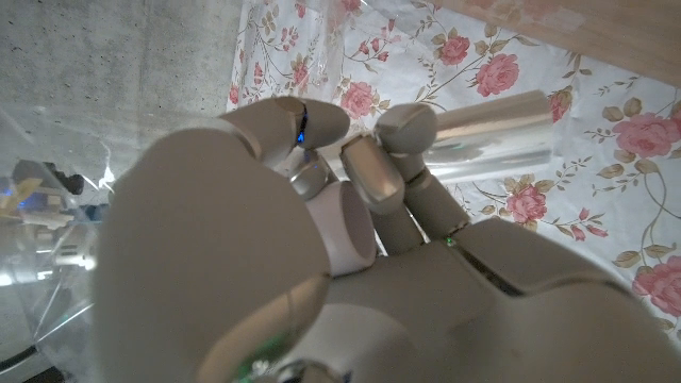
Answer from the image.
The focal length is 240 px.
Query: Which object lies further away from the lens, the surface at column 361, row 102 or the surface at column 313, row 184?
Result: surface at column 361, row 102
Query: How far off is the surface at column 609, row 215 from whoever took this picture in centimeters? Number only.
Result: 35.5
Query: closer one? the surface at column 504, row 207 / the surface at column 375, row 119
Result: surface at column 504, row 207
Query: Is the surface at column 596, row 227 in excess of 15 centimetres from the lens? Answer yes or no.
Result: Yes
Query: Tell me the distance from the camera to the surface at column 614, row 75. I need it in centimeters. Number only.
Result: 33.1
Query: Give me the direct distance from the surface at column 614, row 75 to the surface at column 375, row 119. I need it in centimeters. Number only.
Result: 36.9
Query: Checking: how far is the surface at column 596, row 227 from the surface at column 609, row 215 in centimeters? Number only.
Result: 2.1
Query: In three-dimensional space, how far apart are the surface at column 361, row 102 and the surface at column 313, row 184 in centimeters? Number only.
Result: 49.8
